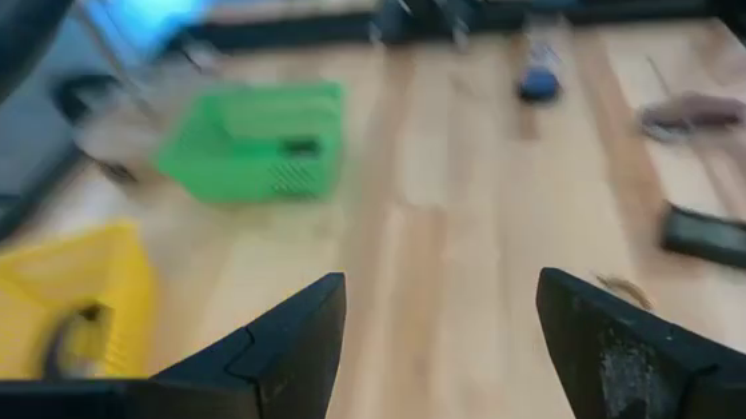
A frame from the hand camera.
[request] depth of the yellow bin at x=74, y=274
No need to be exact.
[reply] 319 mm.
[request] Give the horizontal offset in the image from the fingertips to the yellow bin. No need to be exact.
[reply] 259 mm left.
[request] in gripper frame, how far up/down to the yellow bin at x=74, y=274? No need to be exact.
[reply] 97 mm down.
